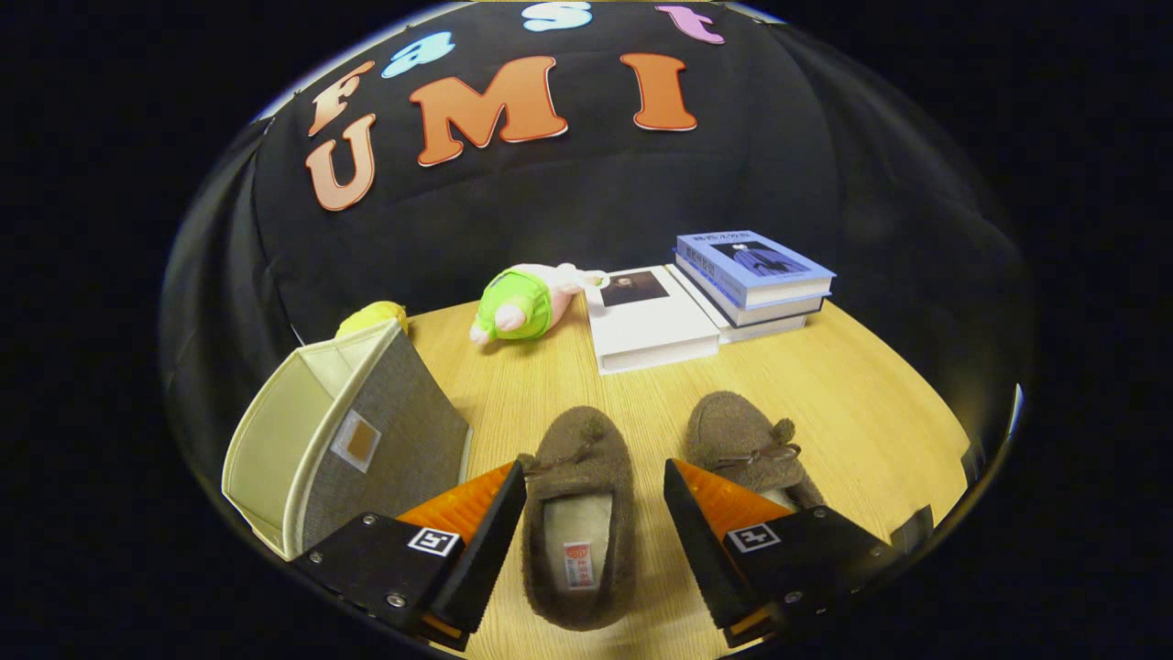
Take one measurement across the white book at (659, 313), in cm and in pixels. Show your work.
Real size ≈ 15.7 cm
Edge pixels: (590, 326), (699, 307)
Size in pixels = √((699 - 590)² + (326 - 307)²) = 111 px
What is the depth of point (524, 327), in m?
0.402
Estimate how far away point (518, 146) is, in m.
0.518
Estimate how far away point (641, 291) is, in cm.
47.8
